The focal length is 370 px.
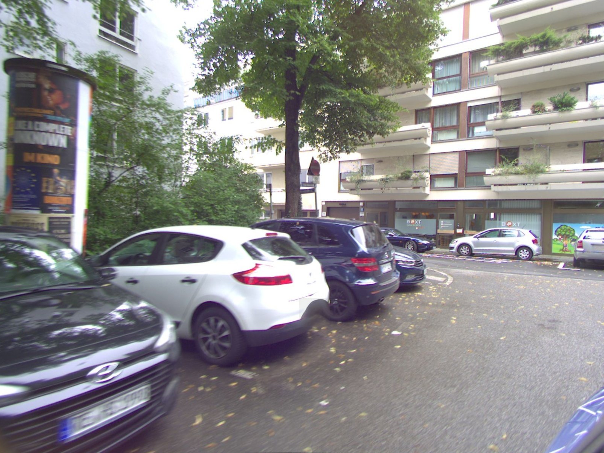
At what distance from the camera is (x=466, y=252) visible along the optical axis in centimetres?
1842

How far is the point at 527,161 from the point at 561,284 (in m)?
11.5

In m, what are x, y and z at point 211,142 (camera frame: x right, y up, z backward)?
(-3.11, 2.77, -12.70)

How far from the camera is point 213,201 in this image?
33.2ft

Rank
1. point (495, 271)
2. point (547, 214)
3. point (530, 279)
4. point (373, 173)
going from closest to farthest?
point (530, 279) → point (495, 271) → point (547, 214) → point (373, 173)

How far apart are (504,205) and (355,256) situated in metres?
18.4

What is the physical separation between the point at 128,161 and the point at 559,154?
65.5ft

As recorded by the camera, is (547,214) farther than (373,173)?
No

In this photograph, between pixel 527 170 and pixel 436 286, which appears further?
pixel 527 170

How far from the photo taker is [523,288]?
339 inches

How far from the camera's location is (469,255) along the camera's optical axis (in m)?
18.2

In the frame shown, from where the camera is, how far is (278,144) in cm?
1460

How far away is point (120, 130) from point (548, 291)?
37.9 ft

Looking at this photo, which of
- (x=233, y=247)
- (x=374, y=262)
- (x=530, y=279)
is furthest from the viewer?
(x=530, y=279)

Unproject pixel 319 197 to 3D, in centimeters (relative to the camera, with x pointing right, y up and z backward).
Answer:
(131, 207, -2766)

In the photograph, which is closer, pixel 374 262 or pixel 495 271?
pixel 374 262

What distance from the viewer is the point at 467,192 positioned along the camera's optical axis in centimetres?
2171

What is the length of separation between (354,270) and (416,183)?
57.0ft

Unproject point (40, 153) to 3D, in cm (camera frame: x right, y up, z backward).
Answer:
(-465, 125, -650)

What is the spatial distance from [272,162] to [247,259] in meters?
25.4

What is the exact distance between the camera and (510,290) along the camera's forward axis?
27.5 feet

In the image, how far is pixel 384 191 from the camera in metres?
23.2

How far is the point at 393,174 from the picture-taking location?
22.9 meters
